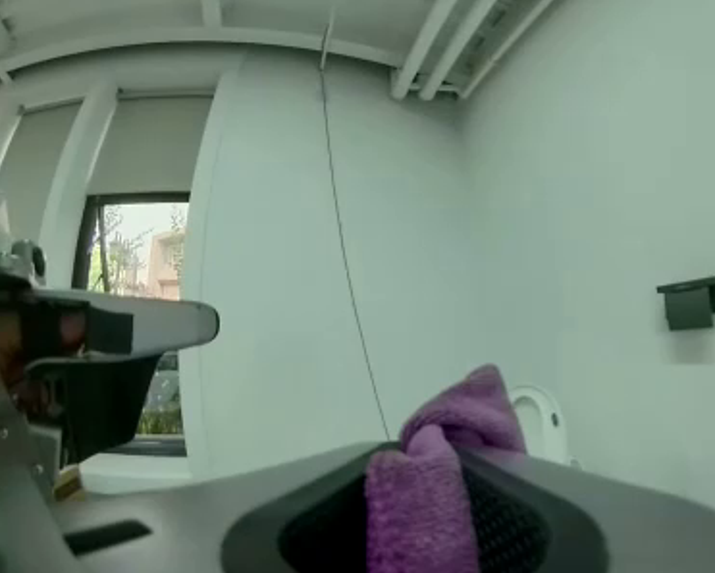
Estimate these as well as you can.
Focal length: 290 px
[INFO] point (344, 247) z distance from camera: 147.4 cm
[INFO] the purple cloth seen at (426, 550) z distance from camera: 5.9 cm
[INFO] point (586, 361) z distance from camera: 87.5 cm
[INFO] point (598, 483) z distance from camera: 5.5 cm
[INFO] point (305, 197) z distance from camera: 148.7 cm
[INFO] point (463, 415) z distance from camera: 10.0 cm
